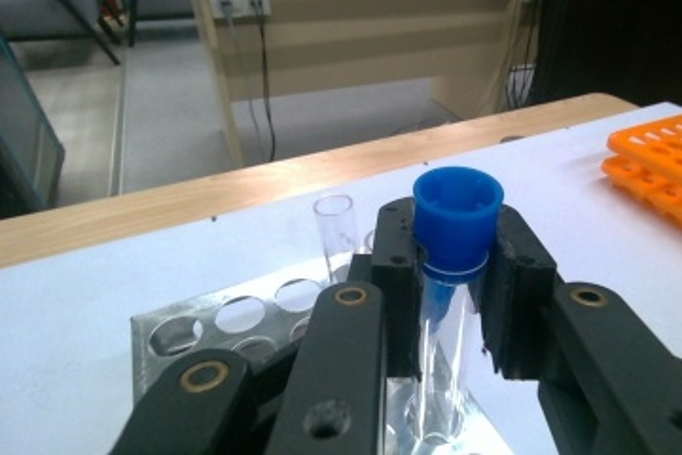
To get to the shiny metal tube rack seen at [179, 328], must the blue screw cap seen at [459, 220] move right or left in the picture?
Answer: left
Up or down: where is the shiny metal tube rack seen at [179, 328] in the image relative to the blue screw cap seen at [459, 220]?
Answer: down
Tell me: is the shiny metal tube rack seen at [179, 328] closer to or farther from the camera than the blue screw cap seen at [459, 220]?
Answer: farther
Does the blue screw cap seen at [459, 220] have a width above 2.8 centimetres?
Answer: nope
